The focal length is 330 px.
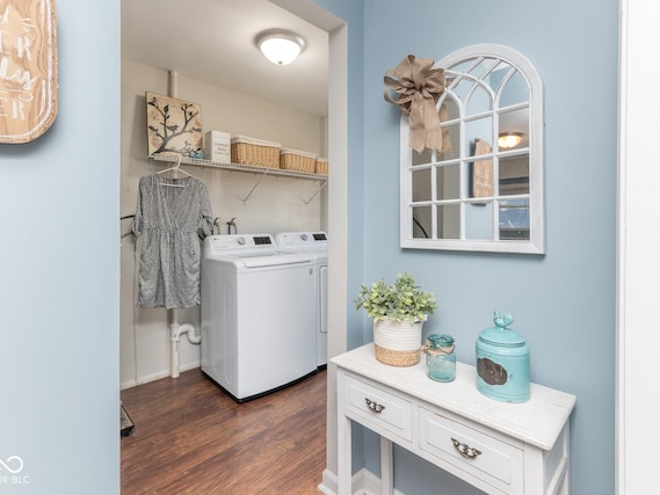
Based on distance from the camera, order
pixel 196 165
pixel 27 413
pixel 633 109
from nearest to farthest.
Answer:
1. pixel 633 109
2. pixel 27 413
3. pixel 196 165

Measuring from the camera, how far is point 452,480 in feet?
4.18

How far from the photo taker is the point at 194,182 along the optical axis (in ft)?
9.03

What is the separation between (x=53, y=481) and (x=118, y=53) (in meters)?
1.08

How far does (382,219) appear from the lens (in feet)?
5.10

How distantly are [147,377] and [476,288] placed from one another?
2.76 metres

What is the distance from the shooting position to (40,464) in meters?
0.80

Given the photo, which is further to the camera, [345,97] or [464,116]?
[345,97]

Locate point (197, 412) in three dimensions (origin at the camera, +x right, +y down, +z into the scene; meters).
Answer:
(-0.92, 1.15, 2.36)

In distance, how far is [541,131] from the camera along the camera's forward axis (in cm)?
105

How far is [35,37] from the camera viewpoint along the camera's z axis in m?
0.74

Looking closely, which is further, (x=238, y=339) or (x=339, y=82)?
(x=238, y=339)

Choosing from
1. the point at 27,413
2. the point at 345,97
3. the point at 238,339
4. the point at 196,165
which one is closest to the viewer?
the point at 27,413

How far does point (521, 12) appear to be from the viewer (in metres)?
1.10

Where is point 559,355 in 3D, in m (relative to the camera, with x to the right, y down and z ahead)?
(0.73, 0.34, 1.05)

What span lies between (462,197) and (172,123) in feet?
7.69

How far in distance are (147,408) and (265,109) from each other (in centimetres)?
284

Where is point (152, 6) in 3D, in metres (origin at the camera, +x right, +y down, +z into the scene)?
(-1.03, -1.41, 1.97)

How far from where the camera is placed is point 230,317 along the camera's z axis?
247 centimetres

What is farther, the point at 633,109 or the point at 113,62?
the point at 113,62

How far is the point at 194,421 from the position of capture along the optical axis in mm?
2251

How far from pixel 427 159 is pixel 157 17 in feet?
6.38

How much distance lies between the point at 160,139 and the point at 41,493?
2.34 m
